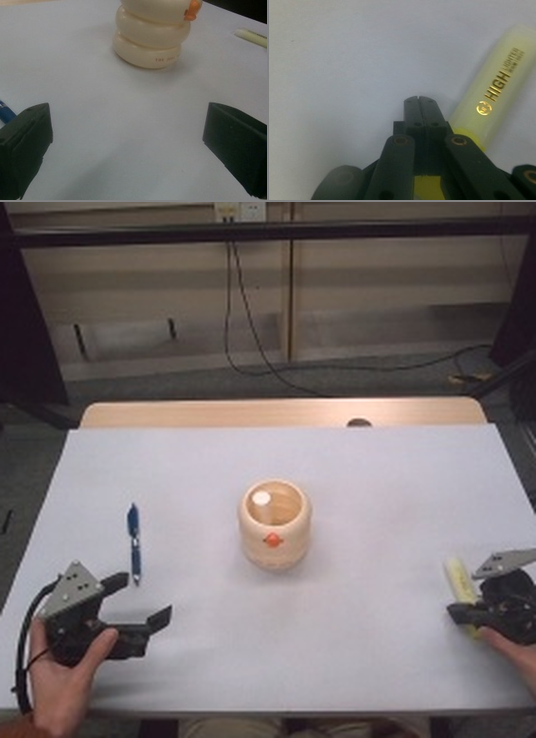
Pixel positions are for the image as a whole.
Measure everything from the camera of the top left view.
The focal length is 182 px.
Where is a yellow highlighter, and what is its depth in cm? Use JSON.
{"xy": [255, 35], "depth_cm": 37.2}
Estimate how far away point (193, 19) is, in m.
0.205
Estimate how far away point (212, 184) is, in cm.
15.0
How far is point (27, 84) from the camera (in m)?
0.205
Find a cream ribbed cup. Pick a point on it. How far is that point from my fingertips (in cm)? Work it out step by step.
Where the fingertips would meet: pixel (125, 112), depth ≈ 11.4 cm
Cream ribbed cup: pixel (152, 38), depth ≈ 21.7 cm
Forward = object depth - fingertip depth = 21.7 - 11.4 = 10.3 cm
Right of the fingertips ≈ 4.1 cm
Down from the fingertips ≈ -8.2 cm
Total distance = sqrt(forward^2 + right^2 + down^2) = sqrt(10.3^2 + 4.1^2 + (-8.2)^2) = 13.8 cm
